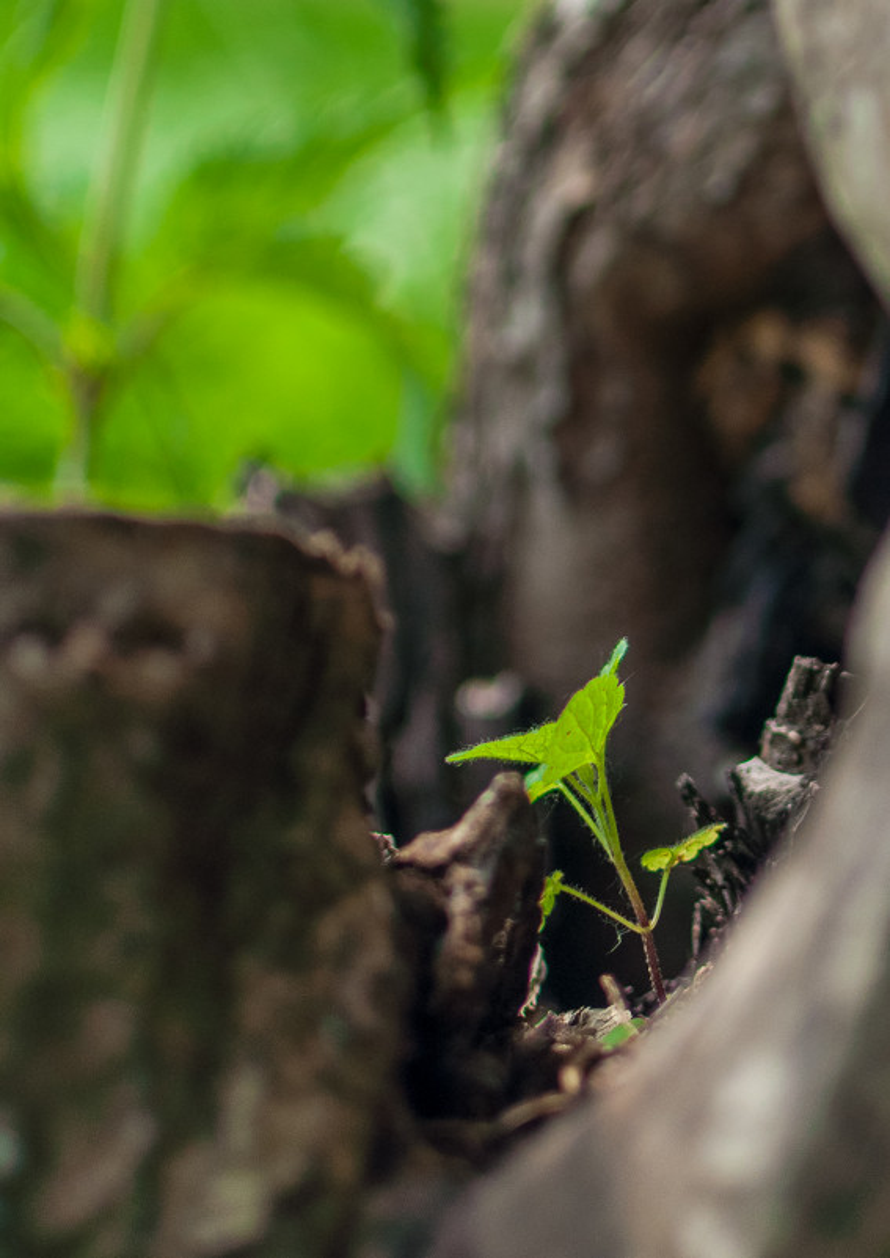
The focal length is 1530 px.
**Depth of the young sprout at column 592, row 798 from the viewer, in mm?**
Approximately 268 mm.

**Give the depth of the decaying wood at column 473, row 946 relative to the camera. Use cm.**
It's roughly 23.7 cm from the lens.

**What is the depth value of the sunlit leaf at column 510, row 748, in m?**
I'd estimate 0.258 m.

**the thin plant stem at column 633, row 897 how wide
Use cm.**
0.2 cm, roughly.

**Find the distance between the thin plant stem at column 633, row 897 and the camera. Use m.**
Approximately 0.271 m.

